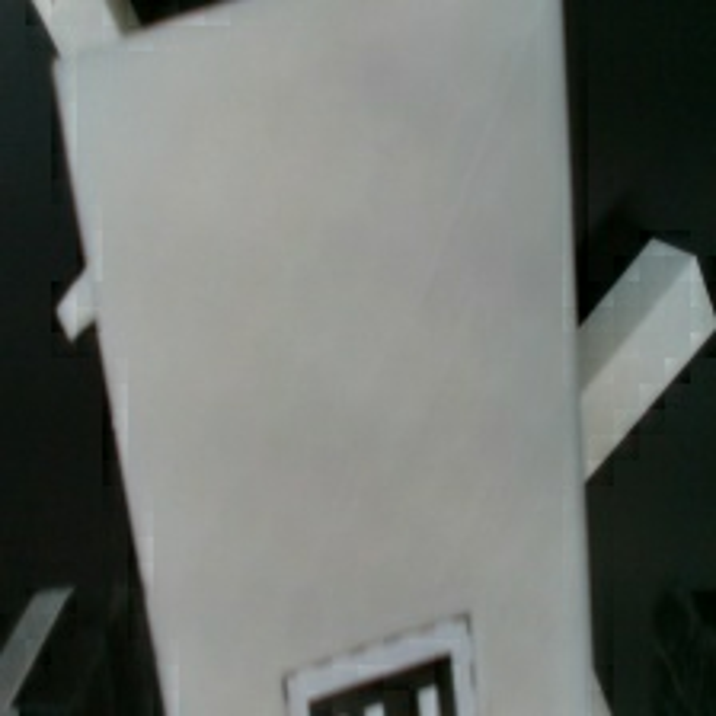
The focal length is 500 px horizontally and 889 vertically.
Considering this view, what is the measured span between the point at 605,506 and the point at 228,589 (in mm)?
230

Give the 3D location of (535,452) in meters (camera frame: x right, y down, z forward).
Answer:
(0.022, 0.007, 0.064)

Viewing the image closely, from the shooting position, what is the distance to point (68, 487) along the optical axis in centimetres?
23.6

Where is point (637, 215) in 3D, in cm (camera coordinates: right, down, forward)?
(12.4, -3.5, 22.9)

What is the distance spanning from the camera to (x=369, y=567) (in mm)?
64

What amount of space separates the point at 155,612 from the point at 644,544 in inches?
9.94

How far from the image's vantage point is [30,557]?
239 mm

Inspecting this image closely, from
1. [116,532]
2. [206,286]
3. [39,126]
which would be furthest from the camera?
[116,532]

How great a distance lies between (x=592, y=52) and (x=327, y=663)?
20.6 cm

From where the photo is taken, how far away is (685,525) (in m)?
0.251

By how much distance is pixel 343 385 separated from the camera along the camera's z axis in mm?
61

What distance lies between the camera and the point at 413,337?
0.200ft

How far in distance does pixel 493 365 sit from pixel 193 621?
0.139 feet

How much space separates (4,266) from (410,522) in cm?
22.8

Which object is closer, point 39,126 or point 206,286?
point 206,286

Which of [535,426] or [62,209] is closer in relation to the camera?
[535,426]

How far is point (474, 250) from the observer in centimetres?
6.0

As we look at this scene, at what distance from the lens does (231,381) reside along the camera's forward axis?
60 mm

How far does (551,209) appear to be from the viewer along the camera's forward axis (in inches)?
2.38

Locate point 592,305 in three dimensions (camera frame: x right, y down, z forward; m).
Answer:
(0.106, -0.012, 0.233)

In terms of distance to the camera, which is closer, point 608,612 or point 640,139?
point 640,139

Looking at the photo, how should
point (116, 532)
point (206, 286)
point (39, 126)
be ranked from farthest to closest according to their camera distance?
point (116, 532) → point (39, 126) → point (206, 286)
